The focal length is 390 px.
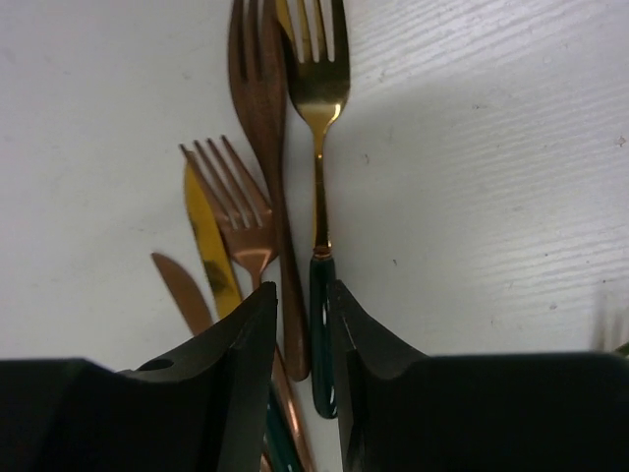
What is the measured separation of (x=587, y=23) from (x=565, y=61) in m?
0.01

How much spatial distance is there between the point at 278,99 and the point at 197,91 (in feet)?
0.12

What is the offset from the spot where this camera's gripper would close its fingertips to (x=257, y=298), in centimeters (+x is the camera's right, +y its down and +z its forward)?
(-1.3, 0.0, -2.7)

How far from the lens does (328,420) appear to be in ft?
0.65

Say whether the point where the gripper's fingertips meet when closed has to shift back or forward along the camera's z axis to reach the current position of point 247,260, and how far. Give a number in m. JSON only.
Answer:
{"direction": "forward", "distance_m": 0.026}

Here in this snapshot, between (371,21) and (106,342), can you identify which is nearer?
(371,21)

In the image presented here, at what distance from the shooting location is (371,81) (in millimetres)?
141

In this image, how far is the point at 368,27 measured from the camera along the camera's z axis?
0.444 ft

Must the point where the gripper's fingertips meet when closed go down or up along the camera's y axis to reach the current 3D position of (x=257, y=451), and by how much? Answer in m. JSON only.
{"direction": "down", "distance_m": 0.036}

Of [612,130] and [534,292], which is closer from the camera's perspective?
[612,130]

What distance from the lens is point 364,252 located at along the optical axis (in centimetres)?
16.4

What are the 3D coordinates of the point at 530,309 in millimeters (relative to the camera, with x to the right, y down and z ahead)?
(86, 28, 155)

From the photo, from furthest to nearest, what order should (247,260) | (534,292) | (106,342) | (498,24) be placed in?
(106,342) → (247,260) → (534,292) → (498,24)

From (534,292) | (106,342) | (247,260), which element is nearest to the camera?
(534,292)

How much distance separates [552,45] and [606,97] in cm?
2.5

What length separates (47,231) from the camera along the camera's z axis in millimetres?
200

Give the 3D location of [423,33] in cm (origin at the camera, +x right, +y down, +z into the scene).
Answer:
(3.7, -7.0, 13.2)

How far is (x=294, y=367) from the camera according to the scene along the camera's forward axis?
0.607 ft

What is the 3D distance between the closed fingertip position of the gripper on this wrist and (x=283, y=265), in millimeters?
25

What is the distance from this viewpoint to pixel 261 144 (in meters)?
0.15

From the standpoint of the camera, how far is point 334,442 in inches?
8.01

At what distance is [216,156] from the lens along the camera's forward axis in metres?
0.16

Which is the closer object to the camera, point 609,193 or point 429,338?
point 609,193

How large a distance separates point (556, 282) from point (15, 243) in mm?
264

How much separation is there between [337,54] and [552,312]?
0.13 meters

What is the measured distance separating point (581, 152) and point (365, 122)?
0.249 ft

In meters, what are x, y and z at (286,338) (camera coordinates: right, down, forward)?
(-0.014, 0.047, 0.183)
